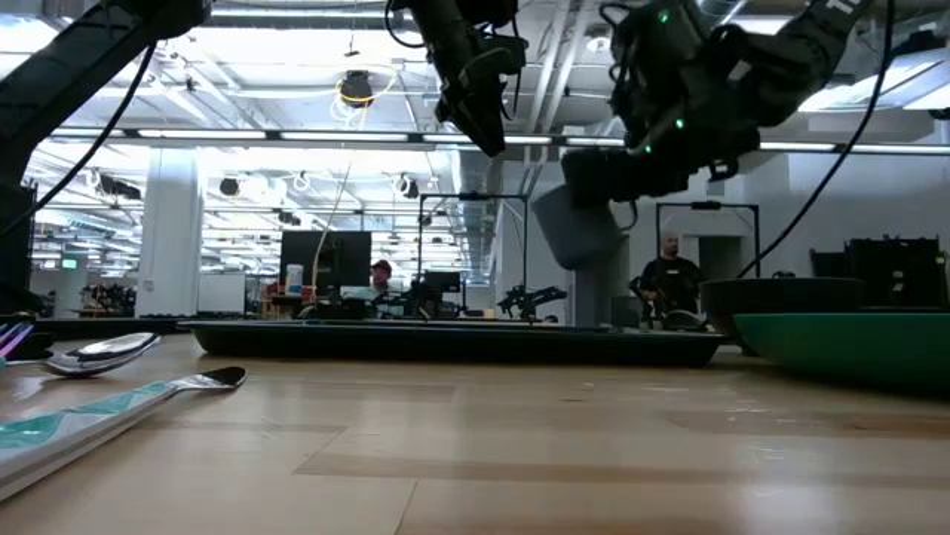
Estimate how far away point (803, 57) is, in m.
0.366
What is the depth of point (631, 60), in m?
0.428
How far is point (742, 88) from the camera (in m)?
0.413
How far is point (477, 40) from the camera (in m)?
0.575
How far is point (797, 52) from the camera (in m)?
0.367
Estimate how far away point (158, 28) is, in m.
0.458
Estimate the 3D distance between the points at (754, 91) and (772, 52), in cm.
3.4
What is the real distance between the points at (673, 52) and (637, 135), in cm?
9.6
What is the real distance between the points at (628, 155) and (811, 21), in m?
0.181
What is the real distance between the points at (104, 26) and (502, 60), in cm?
36.4
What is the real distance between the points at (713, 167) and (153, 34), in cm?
56.5
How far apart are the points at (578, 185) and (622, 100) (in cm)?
9.2
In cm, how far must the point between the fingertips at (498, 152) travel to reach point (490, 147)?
1.8
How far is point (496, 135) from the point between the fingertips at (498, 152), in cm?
3.0
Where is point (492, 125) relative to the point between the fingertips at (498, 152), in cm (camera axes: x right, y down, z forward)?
-0.9, -2.4, -3.2
